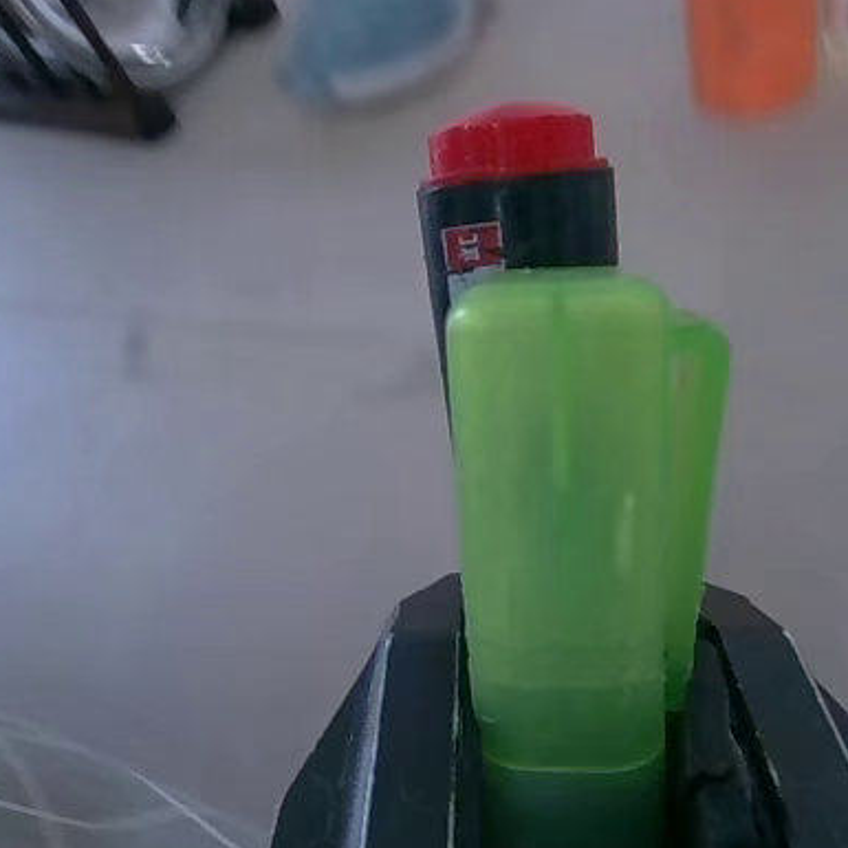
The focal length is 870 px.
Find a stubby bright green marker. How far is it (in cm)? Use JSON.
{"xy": [571, 498], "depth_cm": 6.0}
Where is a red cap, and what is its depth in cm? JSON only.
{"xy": [516, 139], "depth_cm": 7.5}
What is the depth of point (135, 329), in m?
0.396
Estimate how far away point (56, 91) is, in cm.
51.4
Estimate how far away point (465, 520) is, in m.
0.062
